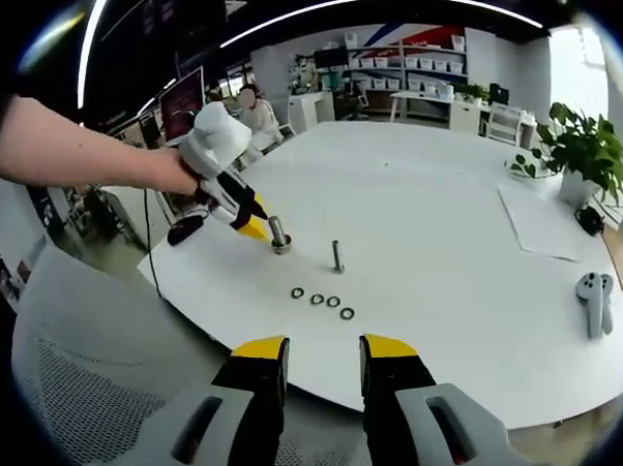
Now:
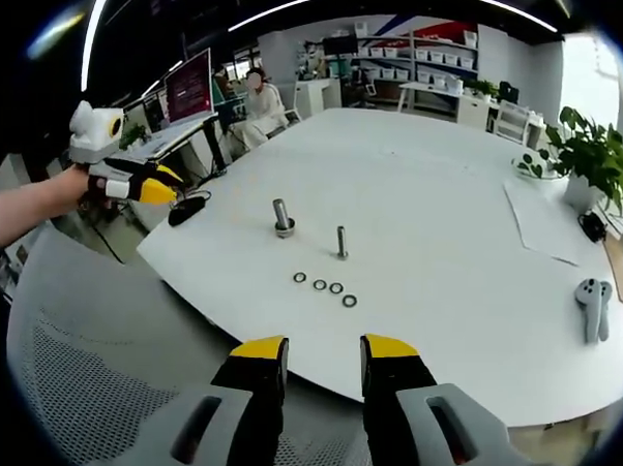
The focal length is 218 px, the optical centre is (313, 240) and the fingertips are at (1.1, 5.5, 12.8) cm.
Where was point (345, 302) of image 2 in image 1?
[343, 314]
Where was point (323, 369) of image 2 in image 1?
[324, 381]
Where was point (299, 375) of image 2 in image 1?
[302, 388]
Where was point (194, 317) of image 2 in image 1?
[196, 335]
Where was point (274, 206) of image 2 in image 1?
[270, 223]
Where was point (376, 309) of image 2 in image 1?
[373, 320]
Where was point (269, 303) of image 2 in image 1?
[268, 318]
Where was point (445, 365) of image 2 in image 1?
[446, 369]
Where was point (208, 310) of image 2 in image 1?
[209, 327]
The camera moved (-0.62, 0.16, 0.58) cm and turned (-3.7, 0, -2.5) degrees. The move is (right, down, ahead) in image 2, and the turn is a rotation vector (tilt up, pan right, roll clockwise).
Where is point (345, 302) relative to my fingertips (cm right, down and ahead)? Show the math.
In image 1: (343, 314)
Lens distortion: small
Without the rotation = (343, 314) rotated by (3.7, 0, 2.5) degrees = (340, 300)
Disparity in x = 340 - 345 = -5 px, too small to triangulate
Estimated depth: about 27.8 cm
Right of the camera: about 4.2 cm
Down from the camera: about 8.2 cm
Offset = (right, down, depth) - fingertips = (4.2, 8.2, 27.8) - (1.1, 5.5, 12.8) = (3.1, 2.7, 15.0) cm
Between the fingers? no
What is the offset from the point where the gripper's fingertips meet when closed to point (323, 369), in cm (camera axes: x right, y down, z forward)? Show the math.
In image 1: (324, 381)
Lens distortion: too large to triangulate
Estimated depth: about 21.8 cm
Right of the camera: about 1.1 cm
Down from the camera: about 14.8 cm
Offset = (right, down, depth) - fingertips = (1.1, 14.8, 21.8) - (1.1, 5.5, 12.8) = (0.0, 9.3, 9.0) cm
Between the fingers? no
